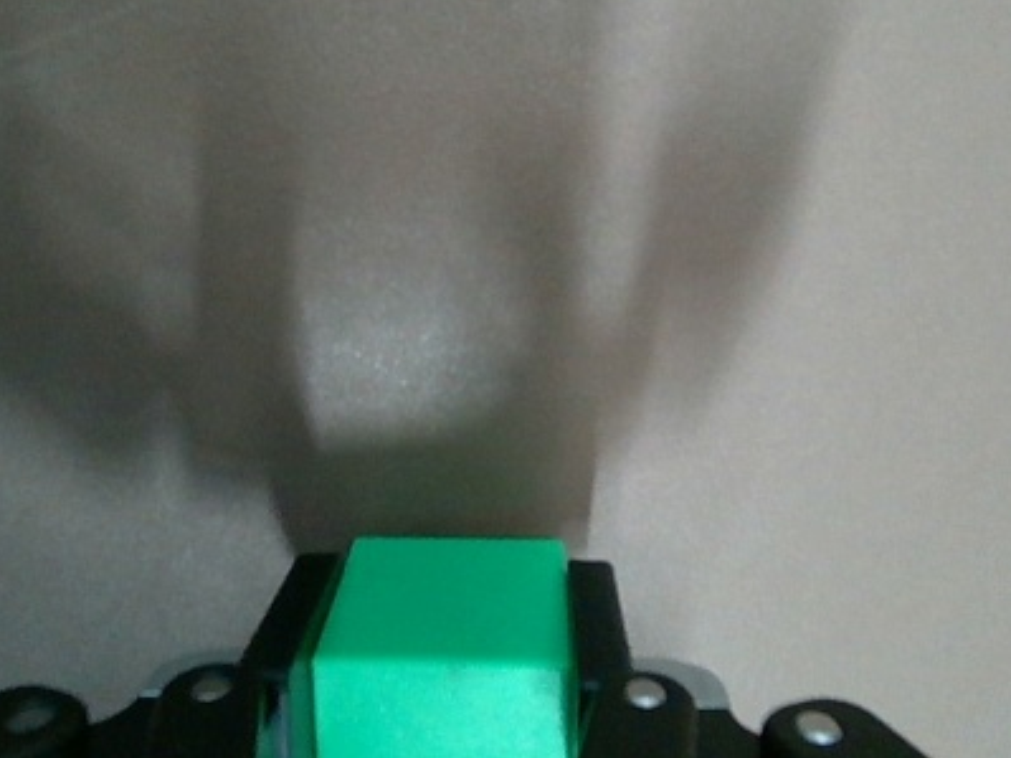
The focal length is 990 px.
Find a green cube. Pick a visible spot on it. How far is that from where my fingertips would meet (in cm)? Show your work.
Where the fingertips would meet: at (452, 658), depth ≈ 16.4 cm
Green cube: at (447, 645), depth ≈ 12.9 cm
Forward = object depth - fingertip depth = 12.9 - 16.4 = -3.5 cm
Right of the fingertips ≈ 0.1 cm
Down from the fingertips ≈ -1.5 cm
Straight-line distance = sqrt(forward^2 + right^2 + down^2) = sqrt((-3.5)^2 + 0.1^2 + (-1.5)^2) = 3.8 cm
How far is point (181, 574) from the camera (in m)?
0.17
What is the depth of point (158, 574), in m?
0.17
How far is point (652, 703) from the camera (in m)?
0.12
